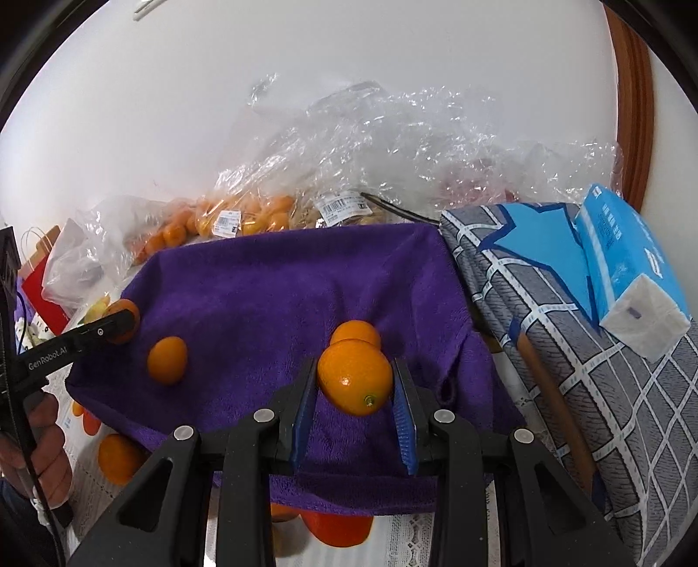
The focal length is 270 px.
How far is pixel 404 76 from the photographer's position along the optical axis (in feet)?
0.876

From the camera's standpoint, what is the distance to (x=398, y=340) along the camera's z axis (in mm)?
180

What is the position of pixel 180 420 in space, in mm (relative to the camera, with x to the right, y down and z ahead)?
(-123, 87, 146)

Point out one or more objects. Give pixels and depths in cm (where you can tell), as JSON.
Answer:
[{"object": "small smooth orange fruit", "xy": [355, 384], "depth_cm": 10.0}, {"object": "blue tissue pack", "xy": [628, 262]}, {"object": "grey checked cushion", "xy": [567, 349], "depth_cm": 10.5}]

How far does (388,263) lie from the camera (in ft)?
0.711

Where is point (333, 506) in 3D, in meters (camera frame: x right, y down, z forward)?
(-0.009, 0.096, 0.096)

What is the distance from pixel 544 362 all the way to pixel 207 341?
24.1 cm

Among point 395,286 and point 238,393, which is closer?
point 238,393

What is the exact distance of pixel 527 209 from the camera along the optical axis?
0.211m

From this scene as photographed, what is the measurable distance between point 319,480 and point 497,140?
0.411 metres

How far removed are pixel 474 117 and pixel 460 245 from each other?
0.242 meters

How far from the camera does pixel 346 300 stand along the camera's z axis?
8.39 inches

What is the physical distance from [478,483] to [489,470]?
2.0 centimetres

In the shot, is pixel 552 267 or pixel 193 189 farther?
pixel 193 189

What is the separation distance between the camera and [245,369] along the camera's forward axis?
17.7cm

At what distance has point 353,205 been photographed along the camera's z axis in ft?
0.927

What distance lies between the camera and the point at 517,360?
0.147 meters

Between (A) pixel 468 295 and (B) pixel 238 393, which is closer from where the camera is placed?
(B) pixel 238 393
